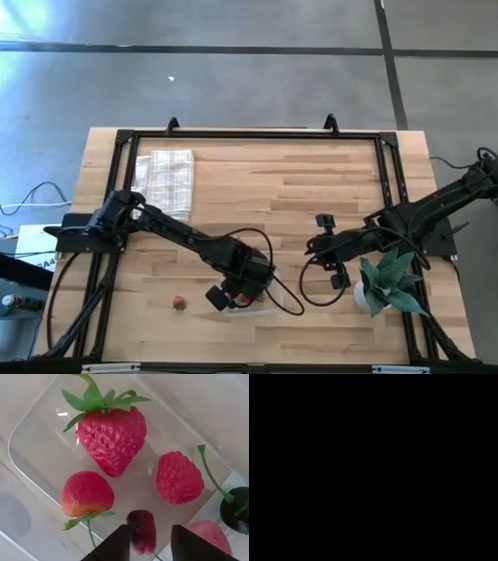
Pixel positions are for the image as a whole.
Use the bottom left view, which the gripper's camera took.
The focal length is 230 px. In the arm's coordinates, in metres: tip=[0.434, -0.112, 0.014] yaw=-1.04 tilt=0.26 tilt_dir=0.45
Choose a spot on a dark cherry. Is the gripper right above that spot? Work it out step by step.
Dark cherry: at (245, 509)
Where the gripper would land: (152, 532)
Gap right in the image ≈ 0.048 m
Gap up in the image ≈ 0.011 m
Image right, in the arm's axes = (cos(yaw), sin(yaw)) = (cos(-1.04), sin(-1.04)) = (0.506, -0.862)
Image up, in the arm's axes = (-sin(yaw), cos(yaw)) = (0.862, 0.506)
Move = gap right × image right + gap up × image up = 0.048 × (0.506, -0.862) + 0.011 × (0.862, 0.506) = (0.034, -0.036) m
New position = tip + move = (0.434, -0.112) + (0.034, -0.036) = (0.468, -0.148) m
Length of the move = √(0.034² + (-0.036)²) = 0.050 m
Lined up (within 0.02 m)? 0.050 ≥ 0.02, so no
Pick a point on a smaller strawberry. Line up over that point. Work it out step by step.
Smaller strawberry: at (88, 493)
Where the gripper would land: (152, 532)
Gap right in the image ≈ -0.032 m
Gap up in the image ≈ 0.020 m
Image right, in the arm's axes = (cos(yaw), sin(yaw)) = (cos(-1.04), sin(-1.04)) = (0.506, -0.862)
Image up, in the arm's axes = (-sin(yaw), cos(yaw)) = (0.862, 0.506)
Move = gap right × image right + gap up × image up = -0.032 × (0.506, -0.862) + 0.020 × (0.862, 0.506) = (0.001, 0.038) m
New position = tip + move = (0.434, -0.112) + (0.001, 0.038) = (0.435, -0.074) m
Length of the move = √(0.001² + 0.038²) = 0.038 m
Lined up to begin with (within 0.02 m)? 0.038 ≥ 0.02, so no
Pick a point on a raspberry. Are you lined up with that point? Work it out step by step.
Raspberry: at (179, 477)
Where the gripper would land: (152, 532)
Gap right in the image ≈ 0.012 m
Gap up in the image ≈ 0.029 m
Image right, in the arm's axes = (cos(yaw), sin(yaw)) = (cos(-1.04), sin(-1.04)) = (0.506, -0.862)
Image up, in the arm's axes = (-sin(yaw), cos(yaw)) = (0.862, 0.506)
Move = gap right × image right + gap up × image up = 0.012 × (0.506, -0.862) + 0.029 × (0.862, 0.506) = (0.031, 0.004) m
New position = tip + move = (0.434, -0.112) + (0.031, 0.004) = (0.465, -0.108) m
Length of the move = √(0.031² + 0.004²) = 0.031 m
Lined up (within 0.02 m)? 0.031 ≥ 0.02, so no
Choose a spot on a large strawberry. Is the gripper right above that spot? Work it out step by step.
Large strawberry: at (112, 433)
Where the gripper would land: (152, 532)
Gap right in the image ≈ -0.020 m
Gap up in the image ≈ 0.047 m
Image right, in the arm's axes = (cos(yaw), sin(yaw)) = (cos(-1.04), sin(-1.04)) = (0.506, -0.862)
Image up, in the arm's axes = (-sin(yaw), cos(yaw)) = (0.862, 0.506)
Move = gap right × image right + gap up × image up = -0.020 × (0.506, -0.862) + 0.047 × (0.862, 0.506) = (0.030, 0.041) m
New position = tip + move = (0.434, -0.112) + (0.030, 0.041) = (0.464, -0.071) m
Length of the move = √(0.030² + 0.041²) = 0.051 m
Lined up (within 0.02 m)? 0.051 ≥ 0.02, so no
